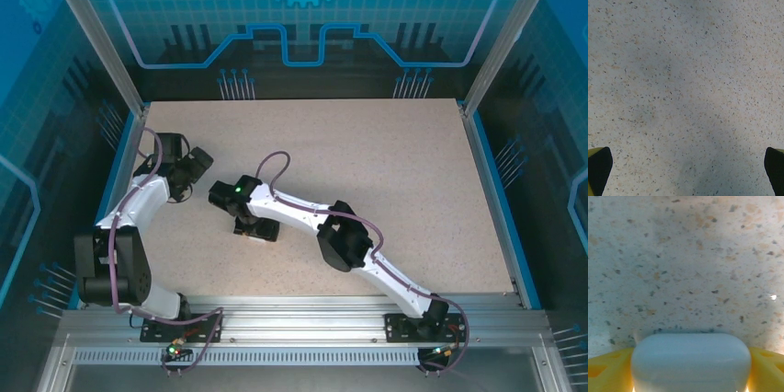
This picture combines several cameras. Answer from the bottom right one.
How far off is the spot at pixel (637,333) from whoever took this picture, in centimetres? Number only.
8.7

How far into the scene is the white charging case at (691,357), counting from the camera, in centimetres? Number only.
7.2

Give me the range from the camera to the spot at pixel (765,332). Answer in centimetres. Number only.
8.8

What's the camera depth reading for the spot at pixel (722,265), in centimetres? Number only.
7.5

Estimate how far from the lens the spot at pixel (591,307) is. Answer in centimetres. Number only.
8.2

